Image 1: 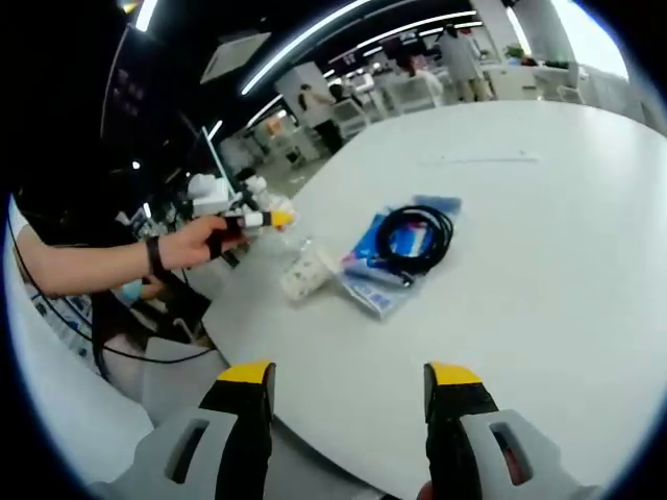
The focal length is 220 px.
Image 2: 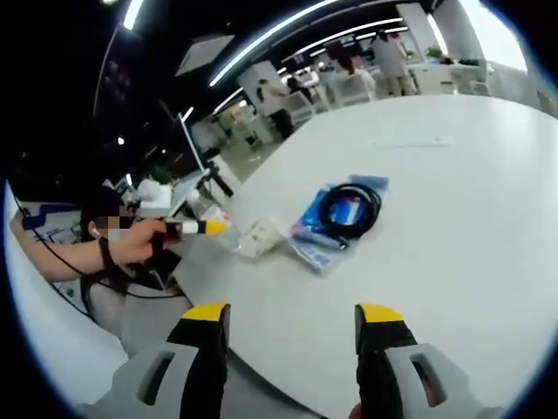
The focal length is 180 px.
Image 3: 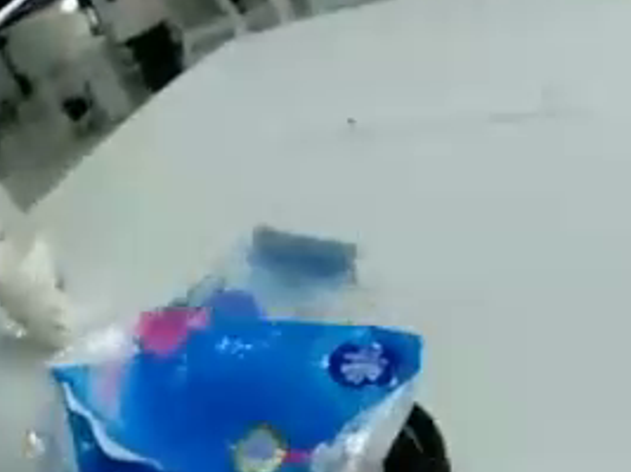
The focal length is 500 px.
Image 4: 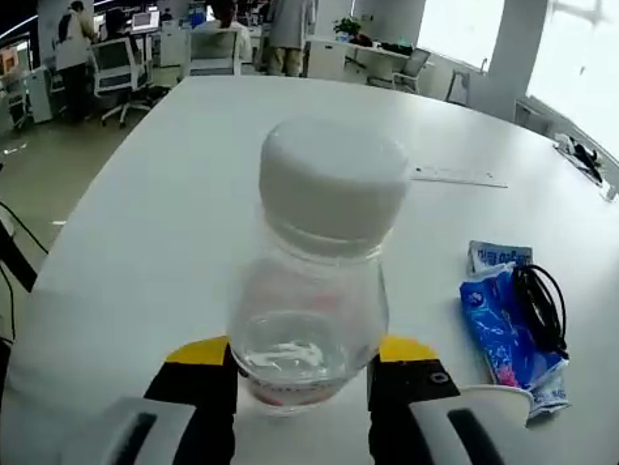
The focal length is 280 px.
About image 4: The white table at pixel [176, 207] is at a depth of 290 mm.
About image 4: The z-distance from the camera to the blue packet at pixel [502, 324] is 198 mm.
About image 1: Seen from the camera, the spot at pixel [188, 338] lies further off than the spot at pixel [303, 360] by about 824 mm.
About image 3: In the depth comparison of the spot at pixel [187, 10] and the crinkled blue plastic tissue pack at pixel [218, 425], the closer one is the crinkled blue plastic tissue pack at pixel [218, 425].
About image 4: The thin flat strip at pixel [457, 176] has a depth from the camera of 437 mm.
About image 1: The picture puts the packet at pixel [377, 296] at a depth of 277 mm.
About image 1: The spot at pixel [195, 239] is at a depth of 285 mm.
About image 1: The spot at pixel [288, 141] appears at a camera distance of 3911 mm.
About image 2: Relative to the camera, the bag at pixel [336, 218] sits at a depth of 313 mm.
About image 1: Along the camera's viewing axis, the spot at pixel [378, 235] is 311 mm out.
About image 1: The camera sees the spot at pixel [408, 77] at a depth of 1638 mm.
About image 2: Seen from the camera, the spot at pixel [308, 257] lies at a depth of 285 mm.
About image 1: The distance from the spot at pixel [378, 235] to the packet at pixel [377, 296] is 88 mm.
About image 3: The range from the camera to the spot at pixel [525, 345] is 223 mm.
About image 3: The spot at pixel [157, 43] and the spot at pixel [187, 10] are 350 mm apart.
